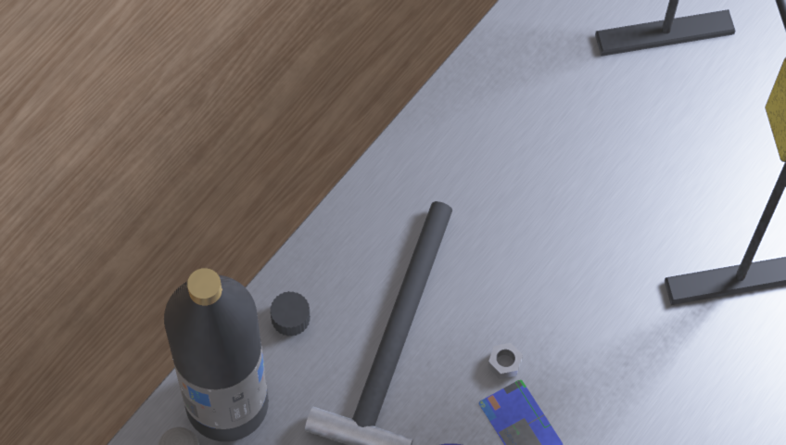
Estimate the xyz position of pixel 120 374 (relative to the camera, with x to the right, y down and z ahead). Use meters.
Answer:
(-0.403, 0.224, 2.766)

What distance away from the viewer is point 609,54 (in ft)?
7.10

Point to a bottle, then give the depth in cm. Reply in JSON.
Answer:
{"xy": [218, 355], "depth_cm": 174.8}

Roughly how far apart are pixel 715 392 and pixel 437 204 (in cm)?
36.2

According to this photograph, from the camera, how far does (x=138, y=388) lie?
275.6cm

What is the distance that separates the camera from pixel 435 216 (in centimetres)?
204.8

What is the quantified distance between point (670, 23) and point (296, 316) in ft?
1.82

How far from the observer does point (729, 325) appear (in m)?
2.02

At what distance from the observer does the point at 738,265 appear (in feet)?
6.70

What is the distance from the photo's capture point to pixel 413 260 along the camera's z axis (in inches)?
79.80

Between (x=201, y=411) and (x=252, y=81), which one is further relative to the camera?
(x=252, y=81)

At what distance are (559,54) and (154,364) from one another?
2.985ft

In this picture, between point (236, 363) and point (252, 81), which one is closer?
point (236, 363)

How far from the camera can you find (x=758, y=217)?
208.1 centimetres

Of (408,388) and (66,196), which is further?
(66,196)

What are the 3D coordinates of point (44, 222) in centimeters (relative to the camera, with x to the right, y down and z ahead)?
(-53.3, -0.1, 287.2)

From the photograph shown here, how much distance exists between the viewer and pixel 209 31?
9.918ft

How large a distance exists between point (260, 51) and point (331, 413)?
1.17 metres
